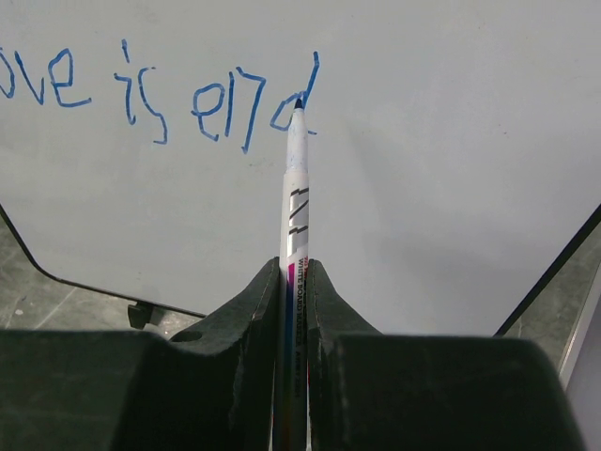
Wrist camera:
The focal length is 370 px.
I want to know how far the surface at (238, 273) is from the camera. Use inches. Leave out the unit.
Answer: 12.0
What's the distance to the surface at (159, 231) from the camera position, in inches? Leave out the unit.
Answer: 11.5
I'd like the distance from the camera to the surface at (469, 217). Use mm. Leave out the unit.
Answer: 227
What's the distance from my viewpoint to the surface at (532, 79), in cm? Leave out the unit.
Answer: 17.1
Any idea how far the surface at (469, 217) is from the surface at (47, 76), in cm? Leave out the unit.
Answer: 27.3
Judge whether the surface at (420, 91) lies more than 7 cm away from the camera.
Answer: yes
